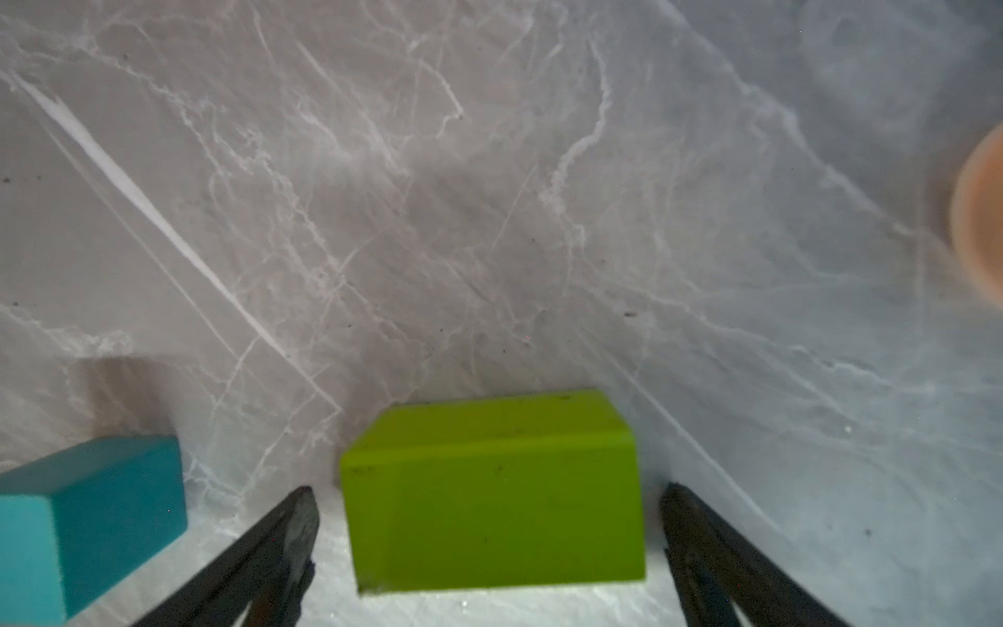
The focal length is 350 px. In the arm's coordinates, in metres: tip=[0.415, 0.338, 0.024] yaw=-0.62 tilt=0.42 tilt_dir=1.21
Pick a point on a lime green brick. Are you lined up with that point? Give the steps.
Lime green brick: pixel (494, 489)
Where the gripper would land: (486, 505)
Gap right in the image ≈ 0.004 m
Gap up in the image ≈ 0.017 m
Image right, in the arm's axes = (cos(yaw), sin(yaw)) = (cos(-0.62), sin(-0.62)) = (0.814, -0.581)
Image up, in the arm's axes = (-sin(yaw), cos(yaw)) = (0.581, 0.814)
Move = gap right × image right + gap up × image up = 0.004 × (0.814, -0.581) + 0.017 × (0.581, 0.814) = (0.013, 0.012) m
Target = tip + move = (0.415, 0.338) + (0.013, 0.012) = (0.428, 0.350) m
Length of the move = √(0.013² + 0.012²) = 0.018 m
Lined up (within 0.02 m)? 0.018 < 0.02, so yes
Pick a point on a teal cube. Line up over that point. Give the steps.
Teal cube: pixel (92, 516)
Where the gripper would land: (486, 505)
Gap right in the image ≈ -0.094 m
Gap up in the image ≈ 0.003 m
Image right, in the arm's axes = (cos(yaw), sin(yaw)) = (cos(-0.62), sin(-0.62)) = (0.814, -0.581)
Image up, in the arm's axes = (-sin(yaw), cos(yaw)) = (0.581, 0.814)
Move = gap right × image right + gap up × image up = -0.094 × (0.814, -0.581) + 0.003 × (0.581, 0.814) = (-0.075, 0.057) m
Target = tip + move = (0.415, 0.338) + (-0.075, 0.057) = (0.340, 0.395) m
Length of the move = √((-0.075)² + 0.057²) = 0.094 m
Lined up already (within 0.02 m)? 0.094 ≥ 0.02, so no
